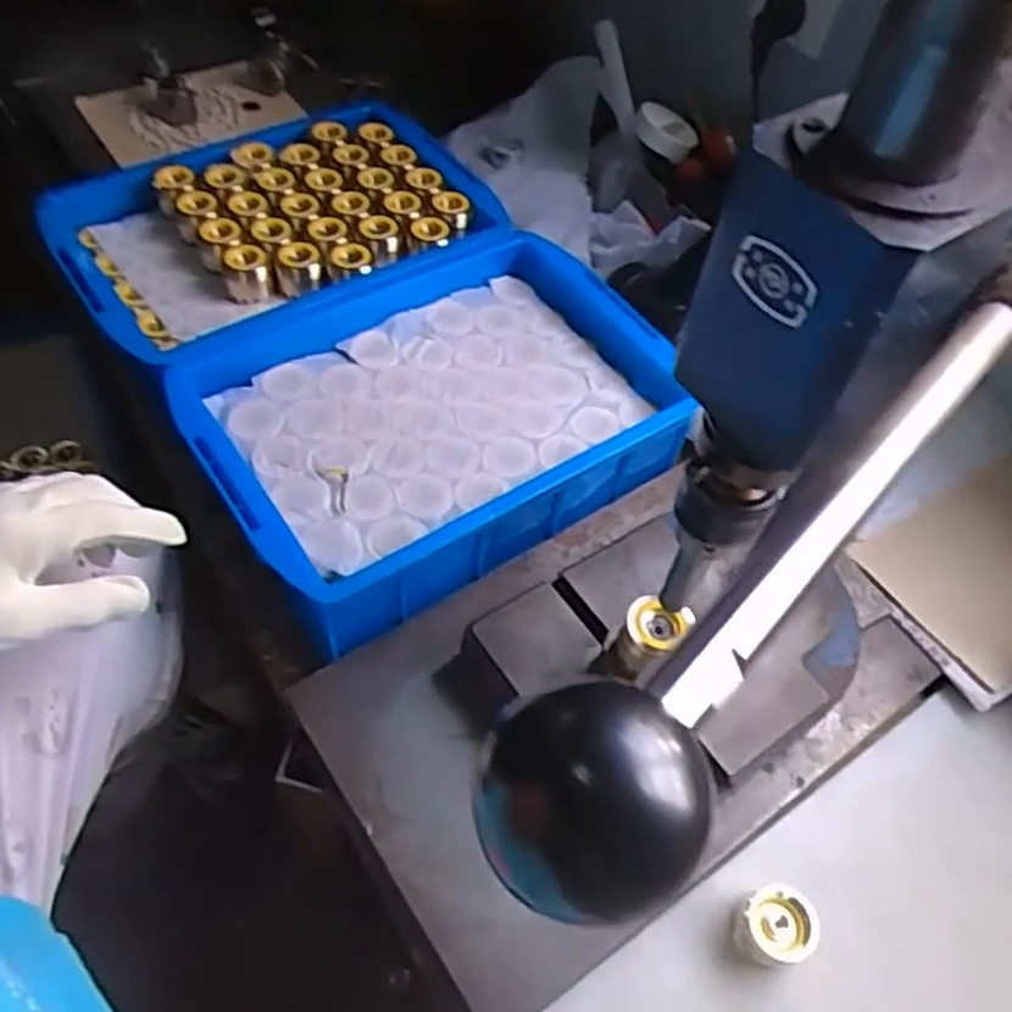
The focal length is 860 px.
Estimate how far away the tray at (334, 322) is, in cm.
67.2
